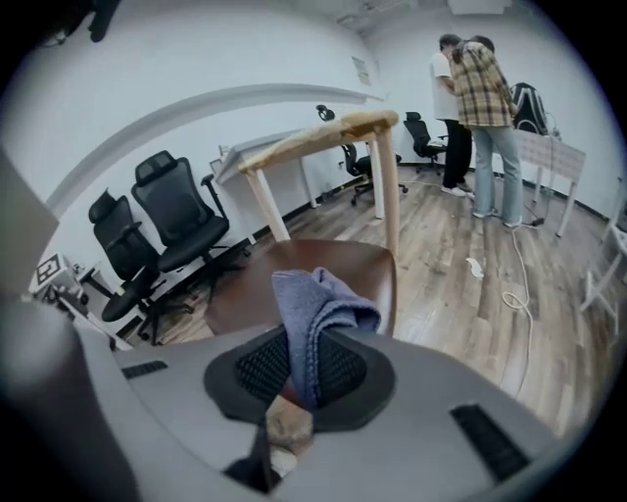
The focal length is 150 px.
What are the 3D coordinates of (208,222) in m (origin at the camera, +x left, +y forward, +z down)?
(0.735, 0.991, -0.223)

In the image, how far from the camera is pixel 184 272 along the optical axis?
1.205 meters

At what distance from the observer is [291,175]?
62.10 inches

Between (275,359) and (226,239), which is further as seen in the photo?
(226,239)

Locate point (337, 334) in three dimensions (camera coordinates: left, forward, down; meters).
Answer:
(-0.017, 0.074, 0.046)

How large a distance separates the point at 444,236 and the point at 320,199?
1.486 meters

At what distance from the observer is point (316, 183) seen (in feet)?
5.990

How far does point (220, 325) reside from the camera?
270 mm

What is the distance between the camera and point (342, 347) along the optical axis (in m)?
0.064

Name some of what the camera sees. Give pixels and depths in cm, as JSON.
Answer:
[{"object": "cloth", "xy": [316, 308], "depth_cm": 9.0}, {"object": "seat", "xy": [245, 285], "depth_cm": 35.3}]

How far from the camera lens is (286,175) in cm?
154.0

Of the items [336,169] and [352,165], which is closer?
[352,165]

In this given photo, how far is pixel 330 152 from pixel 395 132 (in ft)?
5.903

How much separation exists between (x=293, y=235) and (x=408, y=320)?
3.732 feet

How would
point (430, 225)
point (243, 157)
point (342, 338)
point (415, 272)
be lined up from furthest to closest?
point (430, 225)
point (415, 272)
point (243, 157)
point (342, 338)

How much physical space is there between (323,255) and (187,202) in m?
1.215

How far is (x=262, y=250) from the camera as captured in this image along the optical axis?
4.475 ft

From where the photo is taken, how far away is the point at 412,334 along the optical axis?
466 mm
